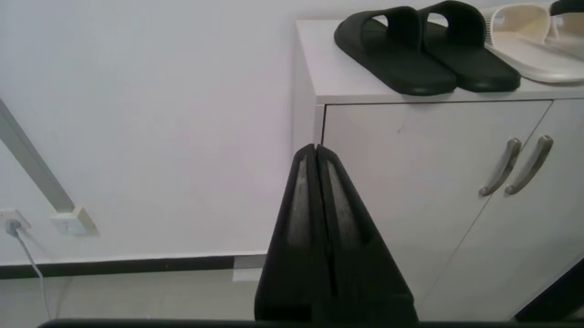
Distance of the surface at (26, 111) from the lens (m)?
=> 0.512 metres
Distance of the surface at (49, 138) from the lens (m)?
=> 0.546 metres
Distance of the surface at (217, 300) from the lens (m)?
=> 0.791 metres
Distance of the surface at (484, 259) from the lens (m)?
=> 0.477 metres
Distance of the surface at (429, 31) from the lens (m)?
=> 0.355 metres
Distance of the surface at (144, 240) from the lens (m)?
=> 0.747 metres
